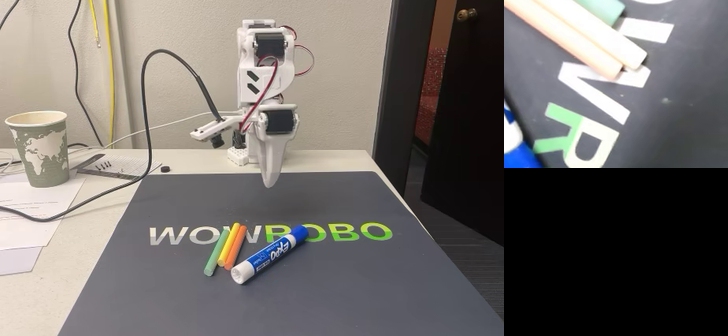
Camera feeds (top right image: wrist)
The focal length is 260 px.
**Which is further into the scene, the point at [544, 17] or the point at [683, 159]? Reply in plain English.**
It would be the point at [683, 159].

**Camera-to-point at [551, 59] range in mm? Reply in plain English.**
Its depth is about 123 mm.

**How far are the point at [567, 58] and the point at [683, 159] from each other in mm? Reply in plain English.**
Approximately 76 mm.

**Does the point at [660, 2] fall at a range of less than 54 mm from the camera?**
no

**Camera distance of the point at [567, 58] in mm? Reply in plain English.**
Depth: 123 mm.

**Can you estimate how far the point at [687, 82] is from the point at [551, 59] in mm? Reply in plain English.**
Approximately 63 mm.

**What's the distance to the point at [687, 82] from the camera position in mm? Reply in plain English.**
Roughly 122 mm.

